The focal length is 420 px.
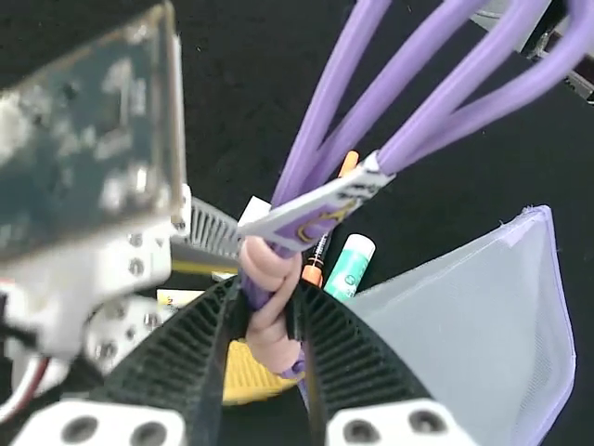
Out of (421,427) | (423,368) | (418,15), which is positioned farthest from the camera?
(418,15)

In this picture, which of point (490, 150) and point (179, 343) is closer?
point (179, 343)

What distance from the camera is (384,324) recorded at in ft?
0.877

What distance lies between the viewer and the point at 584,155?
0.351 metres

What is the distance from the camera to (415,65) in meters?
0.091

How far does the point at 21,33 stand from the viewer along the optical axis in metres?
0.302

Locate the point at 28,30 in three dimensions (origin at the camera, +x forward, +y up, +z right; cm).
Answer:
(30.4, 13.5, -19.0)

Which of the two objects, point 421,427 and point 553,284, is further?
point 553,284

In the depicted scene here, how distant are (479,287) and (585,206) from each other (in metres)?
0.125

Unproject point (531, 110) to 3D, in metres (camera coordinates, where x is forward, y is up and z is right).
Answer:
(0.357, 0.090, 0.203)

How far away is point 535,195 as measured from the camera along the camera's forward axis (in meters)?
0.330

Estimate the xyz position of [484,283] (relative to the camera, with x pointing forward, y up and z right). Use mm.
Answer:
(294, -46, 134)

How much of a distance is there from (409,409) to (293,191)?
5.4 cm

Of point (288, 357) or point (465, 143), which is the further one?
point (465, 143)

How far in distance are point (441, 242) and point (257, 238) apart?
228 millimetres

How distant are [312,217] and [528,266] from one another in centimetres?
26.7

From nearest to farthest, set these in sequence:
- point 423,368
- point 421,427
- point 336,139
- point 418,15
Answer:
point 421,427
point 336,139
point 423,368
point 418,15

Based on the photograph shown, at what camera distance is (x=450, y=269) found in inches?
11.60

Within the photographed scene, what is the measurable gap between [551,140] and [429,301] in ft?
0.609

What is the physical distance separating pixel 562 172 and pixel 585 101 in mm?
83

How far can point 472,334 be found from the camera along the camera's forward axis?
0.902ft

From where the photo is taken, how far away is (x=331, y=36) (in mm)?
350

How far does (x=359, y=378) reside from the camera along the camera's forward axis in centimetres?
8.5
